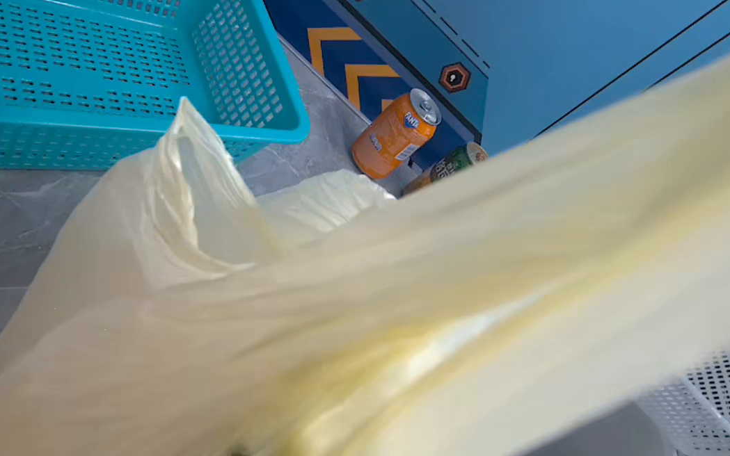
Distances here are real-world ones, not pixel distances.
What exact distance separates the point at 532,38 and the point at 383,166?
0.28 meters

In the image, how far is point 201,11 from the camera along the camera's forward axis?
1.720 ft

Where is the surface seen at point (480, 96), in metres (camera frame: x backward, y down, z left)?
(-0.781, -0.197, -0.175)

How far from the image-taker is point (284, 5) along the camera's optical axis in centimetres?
72.6

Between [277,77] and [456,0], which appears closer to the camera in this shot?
[277,77]

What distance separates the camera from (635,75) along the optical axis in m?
0.72

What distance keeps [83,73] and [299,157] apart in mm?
257

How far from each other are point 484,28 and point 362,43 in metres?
0.18

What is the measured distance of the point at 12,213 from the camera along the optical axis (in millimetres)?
321

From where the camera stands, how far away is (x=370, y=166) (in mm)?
657

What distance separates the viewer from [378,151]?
643 millimetres

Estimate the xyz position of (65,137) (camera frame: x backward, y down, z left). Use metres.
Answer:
(-0.311, -0.062, 0.221)

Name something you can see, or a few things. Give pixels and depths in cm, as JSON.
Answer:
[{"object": "orange can", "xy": [396, 135], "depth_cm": 62.5}]

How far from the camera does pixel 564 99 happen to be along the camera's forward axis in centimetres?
76.1

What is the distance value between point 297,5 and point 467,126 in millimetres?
330

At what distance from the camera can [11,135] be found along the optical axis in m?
0.29
